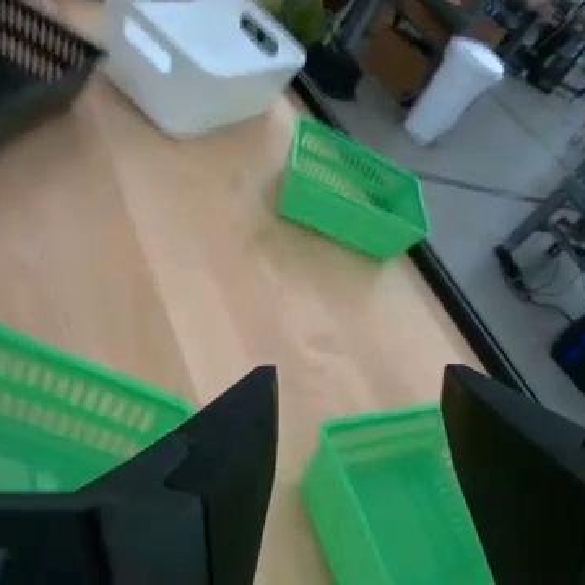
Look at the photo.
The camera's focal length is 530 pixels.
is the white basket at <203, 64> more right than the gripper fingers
no

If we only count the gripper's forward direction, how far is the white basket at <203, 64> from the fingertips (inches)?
Around 15 inches to go.

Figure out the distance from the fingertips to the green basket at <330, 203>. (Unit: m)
My estimate: 0.39 meters.

